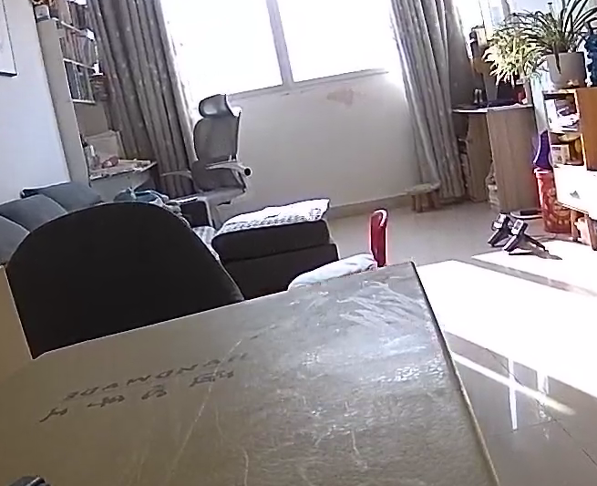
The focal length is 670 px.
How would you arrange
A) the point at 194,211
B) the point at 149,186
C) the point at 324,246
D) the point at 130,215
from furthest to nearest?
the point at 149,186 > the point at 194,211 > the point at 324,246 > the point at 130,215

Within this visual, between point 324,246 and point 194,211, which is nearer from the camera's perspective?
point 324,246

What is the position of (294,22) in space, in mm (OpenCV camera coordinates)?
(-17, -1573, 4694)

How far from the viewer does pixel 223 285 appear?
1.085 m

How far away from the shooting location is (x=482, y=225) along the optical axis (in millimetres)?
4022

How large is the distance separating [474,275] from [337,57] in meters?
2.281

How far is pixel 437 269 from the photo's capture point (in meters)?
3.311

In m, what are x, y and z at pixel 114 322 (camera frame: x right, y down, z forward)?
(-0.296, 0.124, 1.068)

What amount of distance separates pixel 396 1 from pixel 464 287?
2.497 metres

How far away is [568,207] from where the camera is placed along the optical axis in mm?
3271

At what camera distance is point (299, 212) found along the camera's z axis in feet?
11.127

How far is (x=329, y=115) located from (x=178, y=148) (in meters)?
1.082

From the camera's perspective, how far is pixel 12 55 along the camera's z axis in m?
3.188

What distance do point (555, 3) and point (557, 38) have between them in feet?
1.195

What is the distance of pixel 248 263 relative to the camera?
318.3 cm

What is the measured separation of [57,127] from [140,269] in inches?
119.73

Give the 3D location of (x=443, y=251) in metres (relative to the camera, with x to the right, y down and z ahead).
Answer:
(0.783, 0.035, 3.655)

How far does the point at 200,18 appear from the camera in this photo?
183.10 inches

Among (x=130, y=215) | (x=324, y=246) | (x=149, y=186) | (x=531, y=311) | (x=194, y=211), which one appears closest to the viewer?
(x=130, y=215)

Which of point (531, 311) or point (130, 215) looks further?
point (531, 311)

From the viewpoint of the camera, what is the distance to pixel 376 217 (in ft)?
7.567

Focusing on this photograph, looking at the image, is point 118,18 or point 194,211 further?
point 118,18

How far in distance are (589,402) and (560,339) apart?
19.65 inches
